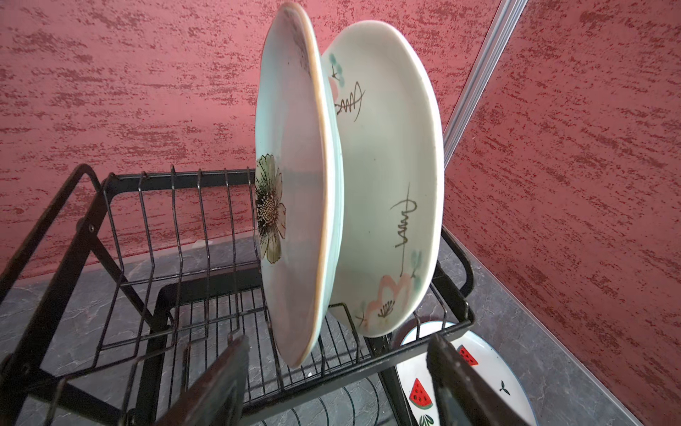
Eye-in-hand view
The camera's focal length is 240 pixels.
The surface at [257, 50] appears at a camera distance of 34 centimeters.
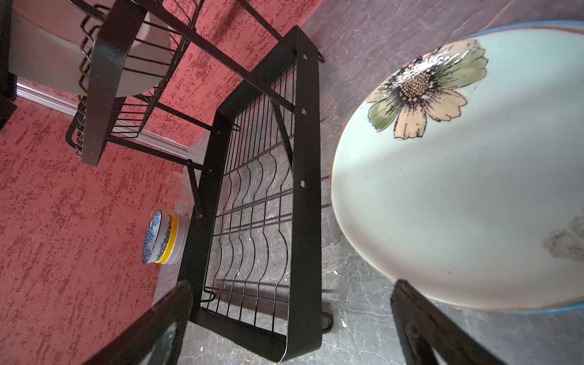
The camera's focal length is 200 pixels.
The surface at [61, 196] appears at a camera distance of 63 centimeters.
